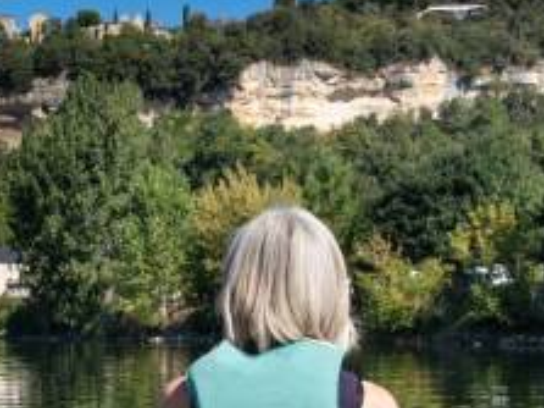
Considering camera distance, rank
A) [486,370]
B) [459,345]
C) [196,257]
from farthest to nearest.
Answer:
[196,257] → [459,345] → [486,370]

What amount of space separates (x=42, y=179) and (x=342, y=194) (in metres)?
11.2

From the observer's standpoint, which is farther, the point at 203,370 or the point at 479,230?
the point at 479,230

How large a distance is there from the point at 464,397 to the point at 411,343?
2249 cm

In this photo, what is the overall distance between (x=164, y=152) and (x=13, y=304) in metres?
9.70

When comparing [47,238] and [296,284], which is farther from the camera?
[47,238]

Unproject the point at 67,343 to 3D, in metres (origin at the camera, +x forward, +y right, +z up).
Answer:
(42.83, -7.11, -4.81)

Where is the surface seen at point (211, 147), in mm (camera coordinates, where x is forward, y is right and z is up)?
(65456, -3192, 2900)

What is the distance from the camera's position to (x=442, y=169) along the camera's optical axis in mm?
44577

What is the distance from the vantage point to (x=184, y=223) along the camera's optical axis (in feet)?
144

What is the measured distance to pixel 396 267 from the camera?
41365 millimetres

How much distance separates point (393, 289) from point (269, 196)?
5844 mm

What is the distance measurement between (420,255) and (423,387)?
2432 centimetres

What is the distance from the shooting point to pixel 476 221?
39981mm

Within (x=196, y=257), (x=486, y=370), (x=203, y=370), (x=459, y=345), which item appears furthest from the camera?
(x=196, y=257)

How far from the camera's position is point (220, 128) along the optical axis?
7161 centimetres

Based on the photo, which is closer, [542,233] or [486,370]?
[486,370]

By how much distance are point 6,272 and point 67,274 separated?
102ft

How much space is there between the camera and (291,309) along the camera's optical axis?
2773mm

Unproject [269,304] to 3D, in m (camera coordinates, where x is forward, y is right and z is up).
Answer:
(2.78, -0.01, -0.22)

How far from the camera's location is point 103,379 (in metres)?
22.0

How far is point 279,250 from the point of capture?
2832 mm

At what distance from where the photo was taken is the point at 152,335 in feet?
143
